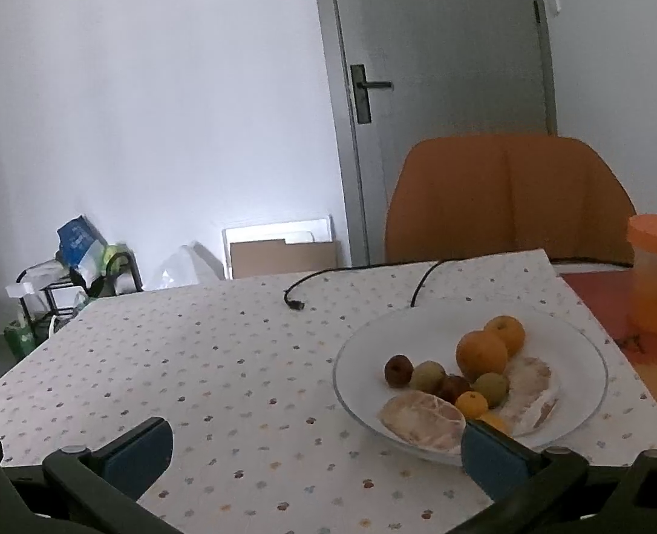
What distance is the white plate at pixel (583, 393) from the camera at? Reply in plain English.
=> Close to 26.9cm.
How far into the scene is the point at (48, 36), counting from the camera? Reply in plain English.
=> The point at (48, 36) sits about 163.4cm away.
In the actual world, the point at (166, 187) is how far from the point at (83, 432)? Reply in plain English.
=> Around 164.7cm, point to point.
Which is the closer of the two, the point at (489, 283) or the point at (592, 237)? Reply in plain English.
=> The point at (489, 283) is nearer.
